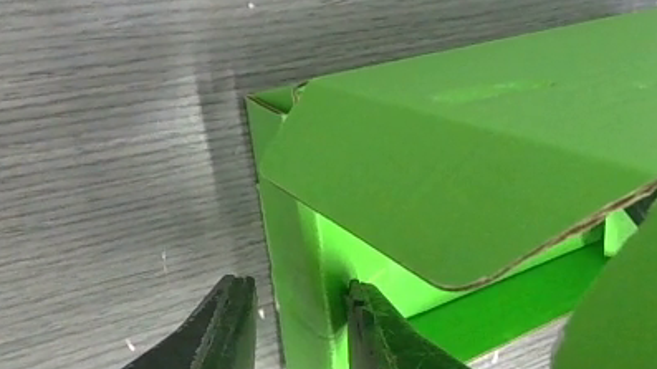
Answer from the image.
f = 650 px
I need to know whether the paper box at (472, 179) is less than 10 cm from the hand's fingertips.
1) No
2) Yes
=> 2)
